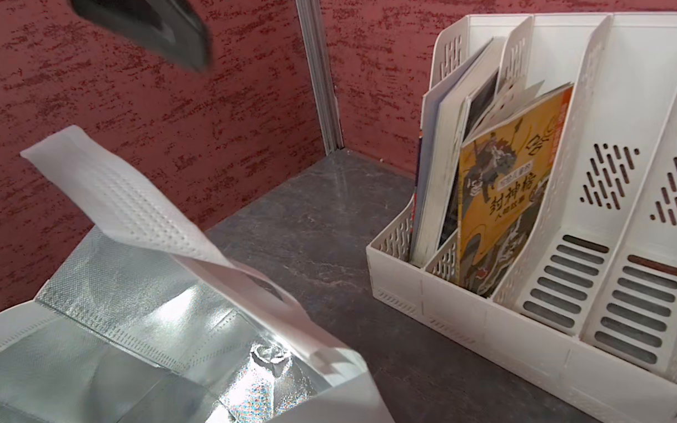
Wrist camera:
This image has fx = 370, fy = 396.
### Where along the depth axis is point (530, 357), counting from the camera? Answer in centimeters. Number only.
37.3

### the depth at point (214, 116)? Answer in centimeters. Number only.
73.7

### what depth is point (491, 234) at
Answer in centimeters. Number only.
42.6

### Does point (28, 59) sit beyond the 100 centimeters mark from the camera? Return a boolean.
false

